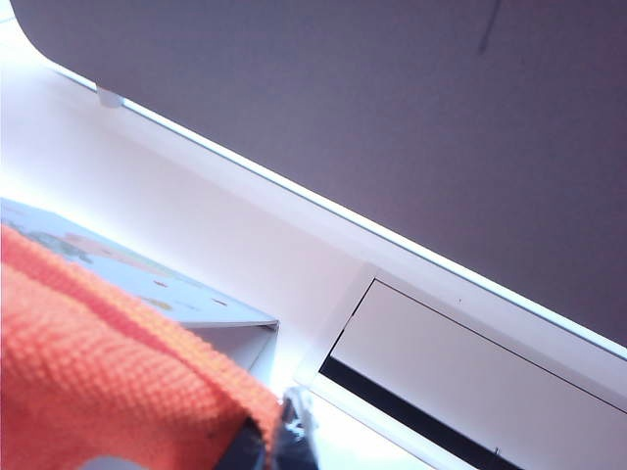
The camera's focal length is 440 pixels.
quick q: the flat rectangular panel located at (460, 372) under 600 millimeters from the cam? (yes/no)

yes

Determine the distance from the flat rectangular panel located at (460, 372) to the spot at pixel (313, 112). (Unit: millimeters) Just the number.

215

Between the spot at pixel (561, 83) and the spot at pixel (313, 112), which is nearer the lens?

spot at pixel (561, 83)

Depth of the spot at pixel (448, 134) from the viewer, in millimeters? Just the number.

287

The spot at pixel (161, 174) — depth, in millimeters? Just the number.

401

From this vantage point, how far off is the spot at pixel (297, 52), in millimeters? Just the number.

304

